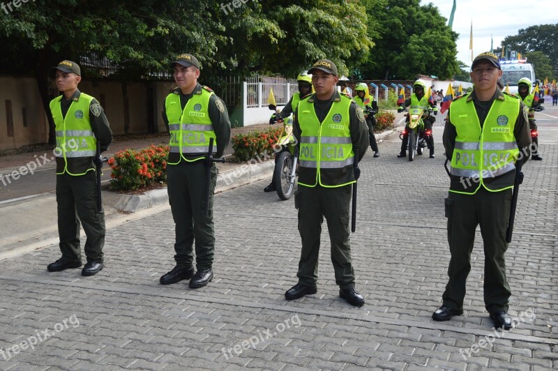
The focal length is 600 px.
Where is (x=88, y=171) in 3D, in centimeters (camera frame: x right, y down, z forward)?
(-185, -13, 585)

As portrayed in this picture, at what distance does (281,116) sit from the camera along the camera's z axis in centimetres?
988

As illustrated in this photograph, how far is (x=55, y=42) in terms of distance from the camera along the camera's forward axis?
12.7 metres

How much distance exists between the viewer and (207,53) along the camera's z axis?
1439 cm

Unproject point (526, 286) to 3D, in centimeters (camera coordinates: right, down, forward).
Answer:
(220, 90, 536)

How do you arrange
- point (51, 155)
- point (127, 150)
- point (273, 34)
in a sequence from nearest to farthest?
1. point (127, 150)
2. point (51, 155)
3. point (273, 34)

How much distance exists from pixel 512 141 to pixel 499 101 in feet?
1.00

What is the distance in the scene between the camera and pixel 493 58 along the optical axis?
4379 millimetres

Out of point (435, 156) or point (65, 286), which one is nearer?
point (65, 286)

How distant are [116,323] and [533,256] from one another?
4.27 metres

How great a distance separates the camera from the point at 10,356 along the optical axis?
4047 millimetres

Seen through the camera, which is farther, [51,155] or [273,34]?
[273,34]

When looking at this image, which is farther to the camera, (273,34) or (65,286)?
(273,34)

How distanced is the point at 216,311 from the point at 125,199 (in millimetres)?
4509

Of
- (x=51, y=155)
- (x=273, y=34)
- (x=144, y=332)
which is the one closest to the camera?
(x=144, y=332)

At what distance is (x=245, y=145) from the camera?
41.0 feet

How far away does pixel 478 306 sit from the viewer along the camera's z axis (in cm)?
484

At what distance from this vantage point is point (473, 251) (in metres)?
6.52

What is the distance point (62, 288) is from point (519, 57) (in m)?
41.2

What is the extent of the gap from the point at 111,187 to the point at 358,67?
44.6 metres

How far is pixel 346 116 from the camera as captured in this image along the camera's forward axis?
4.89 meters

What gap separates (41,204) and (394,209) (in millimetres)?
5045

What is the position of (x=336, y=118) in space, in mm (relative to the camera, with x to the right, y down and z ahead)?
(469, -548, 4898)
